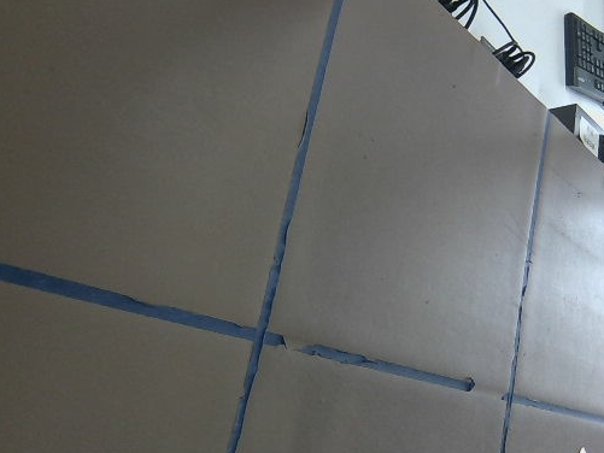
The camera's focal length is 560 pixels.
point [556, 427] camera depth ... 74.6 cm
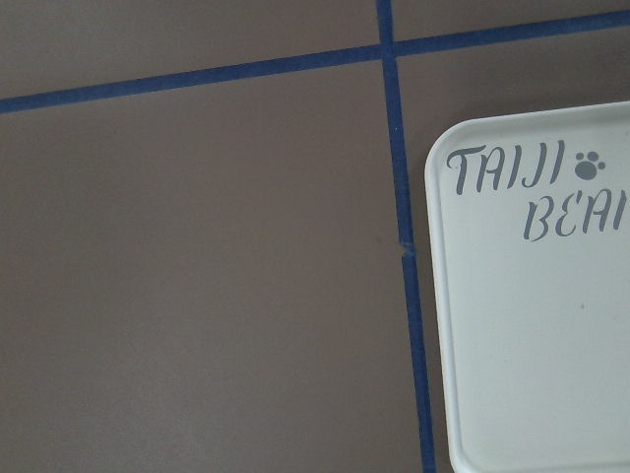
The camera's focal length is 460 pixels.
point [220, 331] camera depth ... 34.6 cm
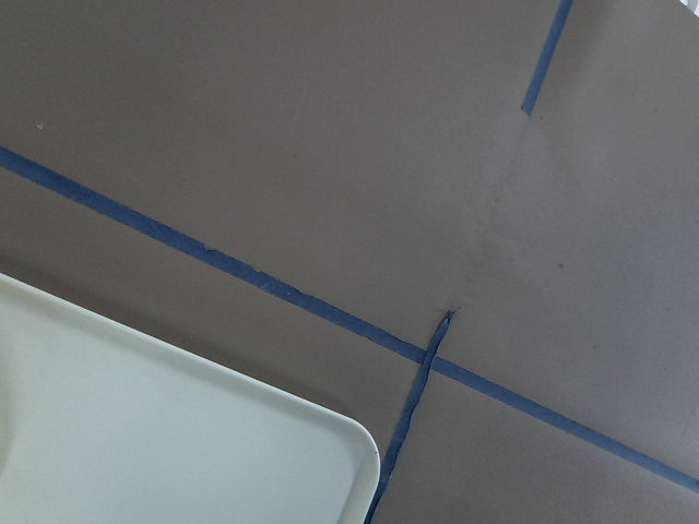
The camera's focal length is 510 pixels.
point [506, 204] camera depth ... 38.1 cm
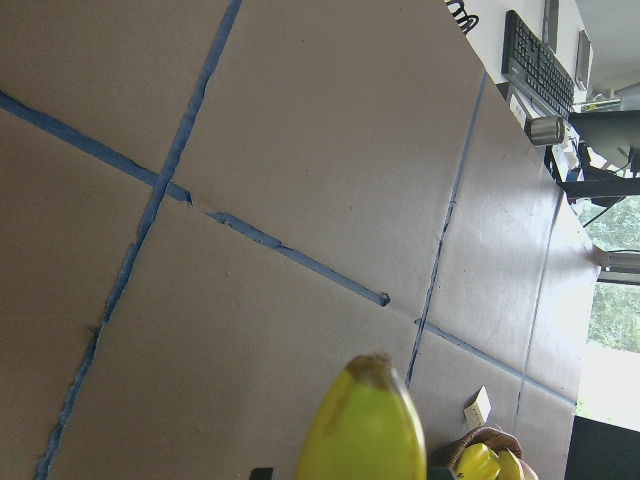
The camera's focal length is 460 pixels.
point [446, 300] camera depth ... 64.8 cm
